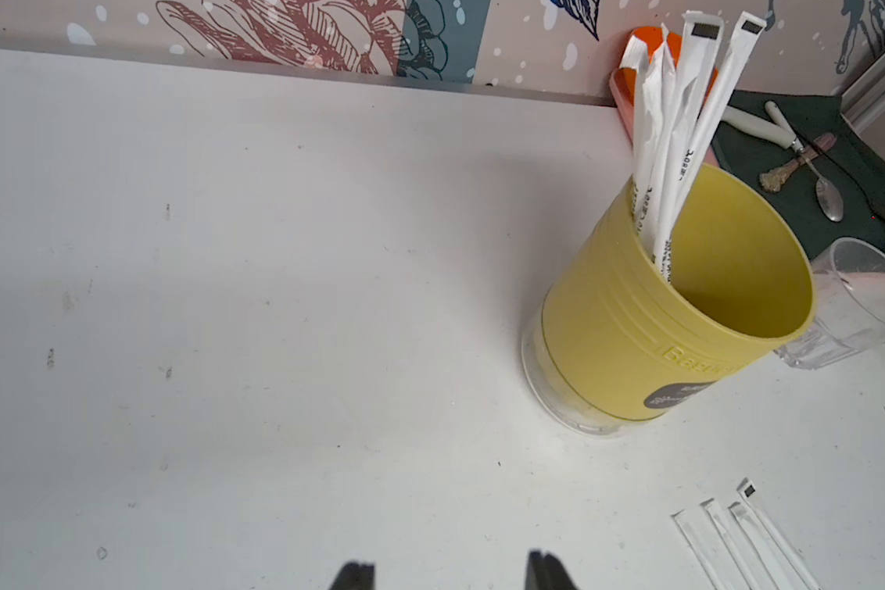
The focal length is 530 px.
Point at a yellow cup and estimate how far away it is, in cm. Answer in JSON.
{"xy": [631, 341], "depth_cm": 28.5}
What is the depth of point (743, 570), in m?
0.357
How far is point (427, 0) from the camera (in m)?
0.517
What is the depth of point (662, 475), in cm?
37.9
